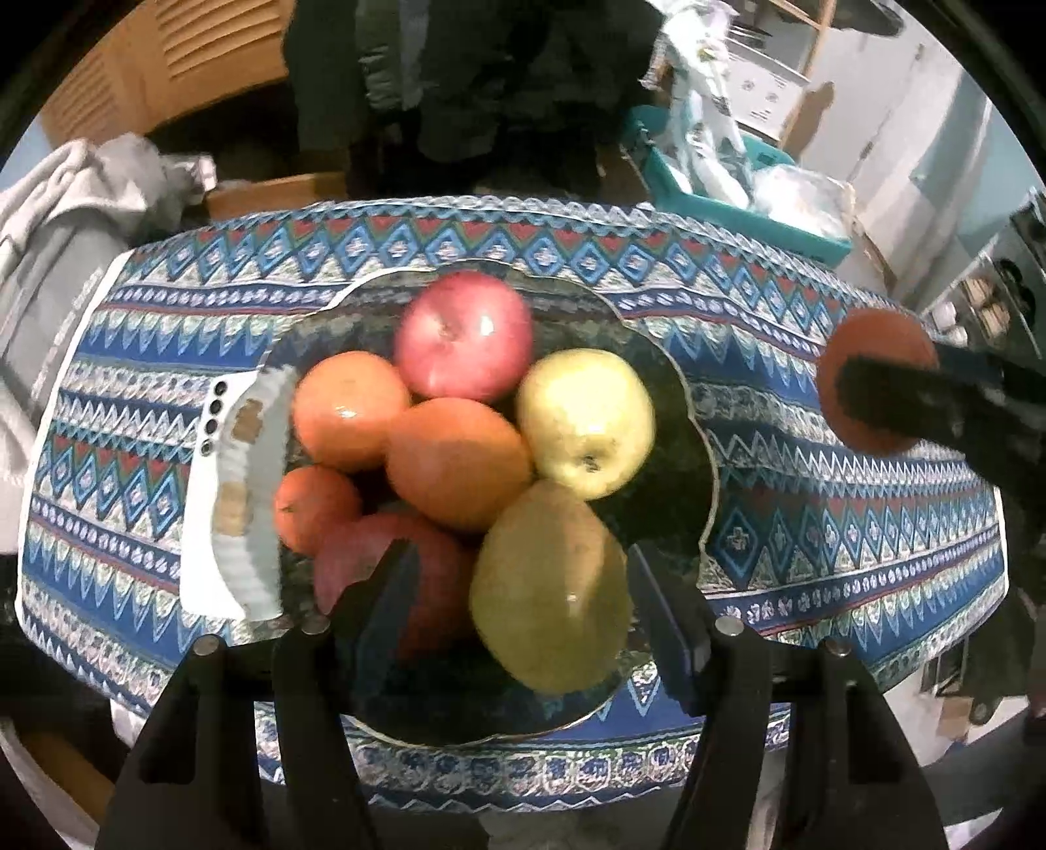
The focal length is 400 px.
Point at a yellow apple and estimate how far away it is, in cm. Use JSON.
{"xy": [585, 421], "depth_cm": 15.8}
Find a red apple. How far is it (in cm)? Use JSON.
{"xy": [465, 334], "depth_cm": 17.8}
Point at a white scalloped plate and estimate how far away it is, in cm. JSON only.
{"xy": [241, 509], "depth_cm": 18.7}
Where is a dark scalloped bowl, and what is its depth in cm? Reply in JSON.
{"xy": [680, 418], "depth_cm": 18.7}
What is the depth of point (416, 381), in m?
0.19
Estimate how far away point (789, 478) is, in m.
0.22
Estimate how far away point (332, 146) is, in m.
0.38
